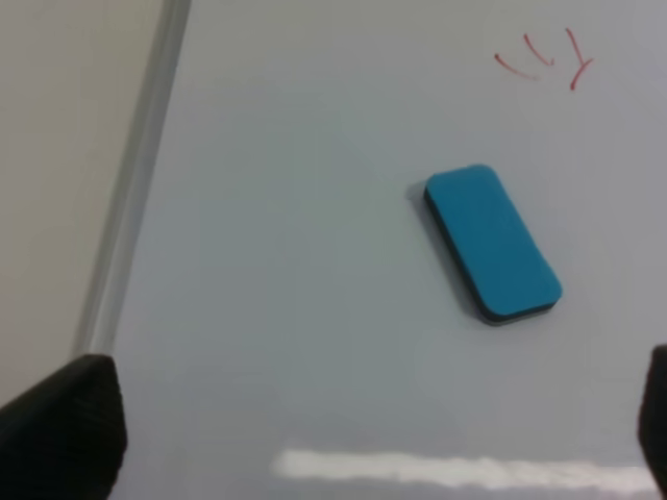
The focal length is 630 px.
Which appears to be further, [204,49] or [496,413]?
[204,49]

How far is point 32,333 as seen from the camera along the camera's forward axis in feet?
1.186

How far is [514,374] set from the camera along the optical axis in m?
0.361

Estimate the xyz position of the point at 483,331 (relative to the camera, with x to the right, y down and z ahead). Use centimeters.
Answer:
(8.5, 4.6, 37.4)

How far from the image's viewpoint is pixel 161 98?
18.78 inches

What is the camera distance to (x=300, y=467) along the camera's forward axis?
1.067ft

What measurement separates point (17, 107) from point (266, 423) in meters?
0.307

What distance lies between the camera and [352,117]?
45.5 cm

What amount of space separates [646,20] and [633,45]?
0.112 ft

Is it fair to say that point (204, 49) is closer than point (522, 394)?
No

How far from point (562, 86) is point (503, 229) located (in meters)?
0.145

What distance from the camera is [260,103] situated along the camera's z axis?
0.461 metres

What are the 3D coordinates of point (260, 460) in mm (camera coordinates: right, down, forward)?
(-41, 106, 326)

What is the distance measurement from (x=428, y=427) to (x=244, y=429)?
0.098m

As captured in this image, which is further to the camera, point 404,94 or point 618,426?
point 404,94

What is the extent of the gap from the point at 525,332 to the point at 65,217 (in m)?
0.298

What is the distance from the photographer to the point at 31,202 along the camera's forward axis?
0.417 metres

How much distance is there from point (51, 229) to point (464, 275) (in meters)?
0.261

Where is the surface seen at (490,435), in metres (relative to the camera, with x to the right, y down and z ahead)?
(0.081, 0.098, 0.341)

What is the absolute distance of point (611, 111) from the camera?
1.493 feet

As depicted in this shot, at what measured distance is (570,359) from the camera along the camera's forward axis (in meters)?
0.367
